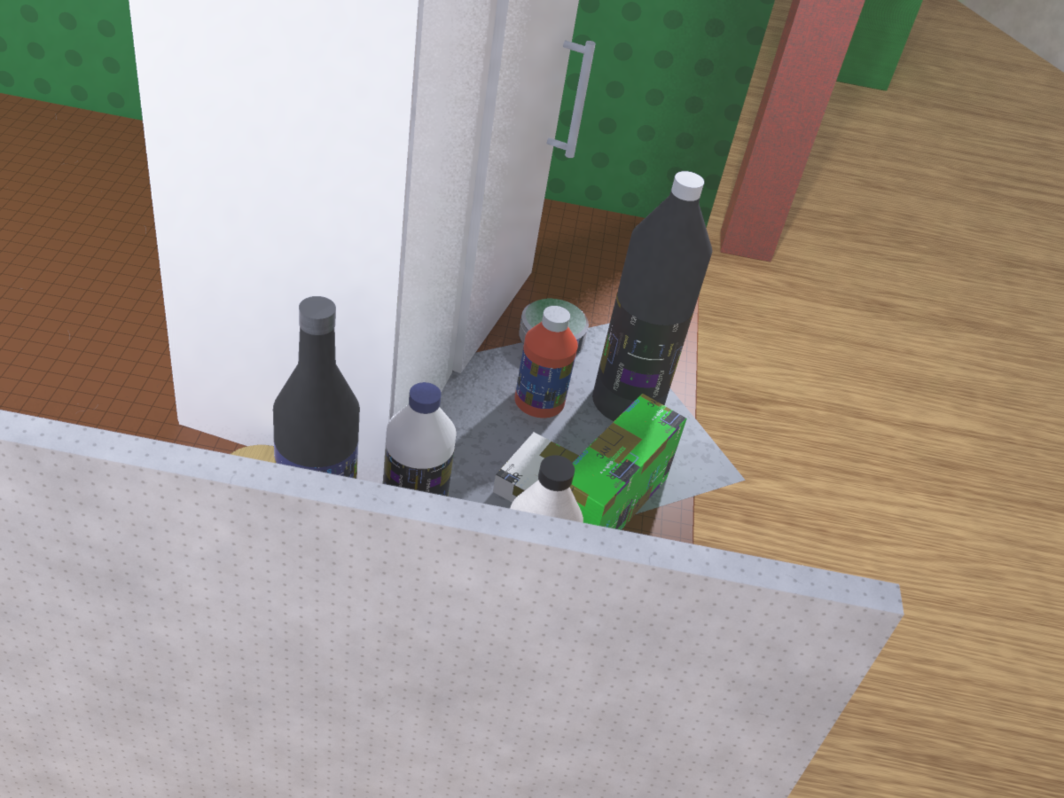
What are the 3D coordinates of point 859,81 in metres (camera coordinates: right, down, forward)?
(1.074, -1.042, 3.501)

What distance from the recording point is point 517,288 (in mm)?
1410

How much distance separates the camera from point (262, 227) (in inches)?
37.59

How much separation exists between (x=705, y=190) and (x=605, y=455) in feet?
2.090

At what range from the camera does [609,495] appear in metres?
1.045

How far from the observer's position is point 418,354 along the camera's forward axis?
1.090 m

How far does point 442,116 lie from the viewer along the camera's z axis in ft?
3.012

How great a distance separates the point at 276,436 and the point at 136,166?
2.460 feet

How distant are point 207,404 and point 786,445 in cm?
137.0

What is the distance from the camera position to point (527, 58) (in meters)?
1.090

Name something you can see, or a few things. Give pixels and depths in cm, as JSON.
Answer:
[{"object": "bottle", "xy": [420, 443], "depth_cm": 101.6}]

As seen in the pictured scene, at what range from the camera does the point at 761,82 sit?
3.433m

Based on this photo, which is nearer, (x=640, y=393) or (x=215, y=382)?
(x=215, y=382)

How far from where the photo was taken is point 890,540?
2.037 meters

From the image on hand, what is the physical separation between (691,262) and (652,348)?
11.7 cm

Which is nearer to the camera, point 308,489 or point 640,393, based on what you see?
point 308,489

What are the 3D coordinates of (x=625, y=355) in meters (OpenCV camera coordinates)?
(0.105, -0.048, 1.201)

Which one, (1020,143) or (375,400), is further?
(1020,143)
